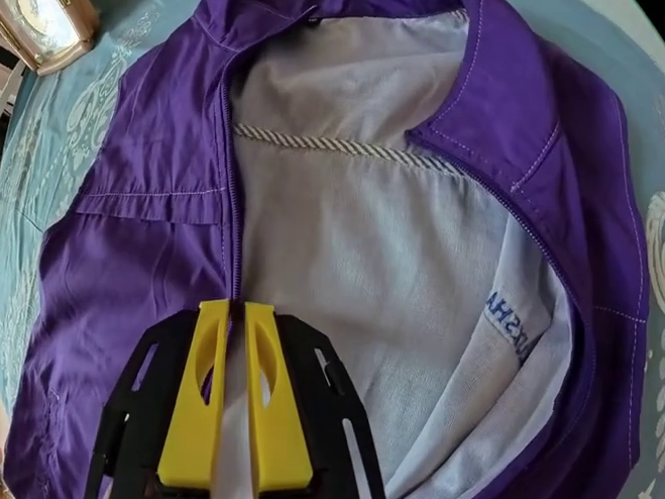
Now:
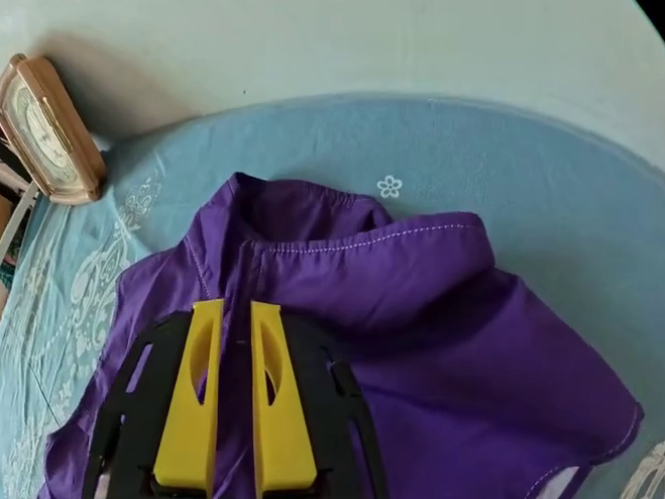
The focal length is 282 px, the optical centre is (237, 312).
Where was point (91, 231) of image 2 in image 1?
[85, 73]
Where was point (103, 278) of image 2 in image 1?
[102, 95]
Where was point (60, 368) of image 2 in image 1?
[56, 191]
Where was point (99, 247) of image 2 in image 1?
[96, 78]
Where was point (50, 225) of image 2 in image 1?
[39, 94]
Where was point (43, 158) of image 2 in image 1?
[32, 33]
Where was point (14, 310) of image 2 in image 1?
[5, 183]
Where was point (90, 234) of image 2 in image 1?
[85, 75]
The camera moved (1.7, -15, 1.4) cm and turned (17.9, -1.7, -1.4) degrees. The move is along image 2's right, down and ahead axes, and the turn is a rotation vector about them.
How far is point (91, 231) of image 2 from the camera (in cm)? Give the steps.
In image 1: (85, 73)
Lens distortion: too large to triangulate
Depth by eye ≈ 44.4 cm
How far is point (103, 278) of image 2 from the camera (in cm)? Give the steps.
In image 1: (102, 95)
Lens distortion: too large to triangulate
Depth by eye ≈ 37.0 cm
